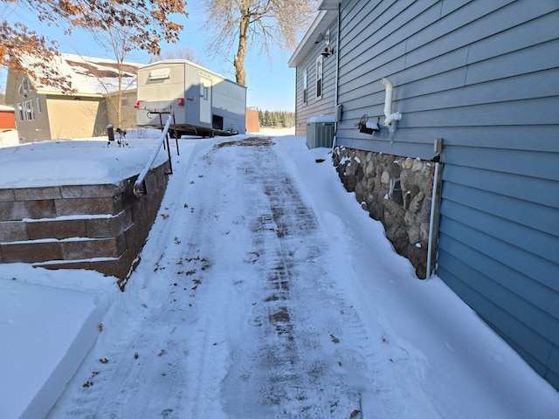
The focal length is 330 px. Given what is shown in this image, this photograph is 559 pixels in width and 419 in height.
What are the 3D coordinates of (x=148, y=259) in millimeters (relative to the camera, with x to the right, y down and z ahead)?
(-1467, 561, 3666)

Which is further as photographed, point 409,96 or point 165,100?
point 165,100

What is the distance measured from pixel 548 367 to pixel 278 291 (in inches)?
82.0

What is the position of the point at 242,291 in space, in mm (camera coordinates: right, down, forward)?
(-368, 809, 3254)

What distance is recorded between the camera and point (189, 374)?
2312 mm

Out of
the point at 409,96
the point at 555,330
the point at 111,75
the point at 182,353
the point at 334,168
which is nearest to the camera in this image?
the point at 555,330

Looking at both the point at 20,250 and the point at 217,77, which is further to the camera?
the point at 217,77

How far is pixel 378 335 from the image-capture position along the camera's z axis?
263cm

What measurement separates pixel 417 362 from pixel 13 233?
3418 mm

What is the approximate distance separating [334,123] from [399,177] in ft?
11.6

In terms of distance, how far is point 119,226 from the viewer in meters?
3.04

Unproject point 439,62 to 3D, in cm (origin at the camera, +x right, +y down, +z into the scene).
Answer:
(156, -143, 320)

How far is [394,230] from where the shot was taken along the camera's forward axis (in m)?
4.00

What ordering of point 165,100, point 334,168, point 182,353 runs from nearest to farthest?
point 182,353 → point 334,168 → point 165,100

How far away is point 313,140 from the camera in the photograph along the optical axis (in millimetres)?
7598

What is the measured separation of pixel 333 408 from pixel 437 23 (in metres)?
3.53

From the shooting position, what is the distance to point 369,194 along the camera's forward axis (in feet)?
15.6

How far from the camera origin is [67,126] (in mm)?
20422

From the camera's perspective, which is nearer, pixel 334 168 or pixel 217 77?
pixel 334 168

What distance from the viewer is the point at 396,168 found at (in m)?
4.05

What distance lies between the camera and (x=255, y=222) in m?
4.59

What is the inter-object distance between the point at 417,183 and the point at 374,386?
218 cm

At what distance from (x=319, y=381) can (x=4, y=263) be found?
9.20 feet
